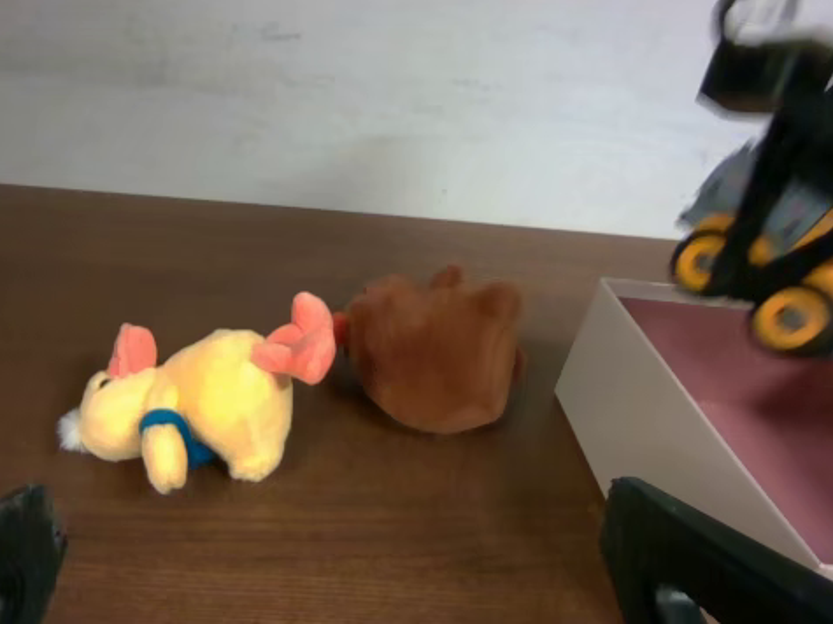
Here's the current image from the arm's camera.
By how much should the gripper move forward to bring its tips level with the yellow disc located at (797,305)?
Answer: The yellow disc located at (797,305): 15.3cm.
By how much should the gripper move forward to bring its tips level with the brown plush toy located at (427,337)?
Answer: The brown plush toy located at (427,337): 21.7cm.
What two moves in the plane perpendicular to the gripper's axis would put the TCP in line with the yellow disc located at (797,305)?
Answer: The in-plane displacement from the gripper axis to the yellow disc located at (797,305) amounts to 20.2cm to the right and 3.5cm down.
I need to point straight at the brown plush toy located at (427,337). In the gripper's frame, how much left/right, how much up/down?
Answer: The in-plane displacement from the gripper axis to the brown plush toy located at (427,337) amounts to 5.1cm to the right and 8.6cm down.
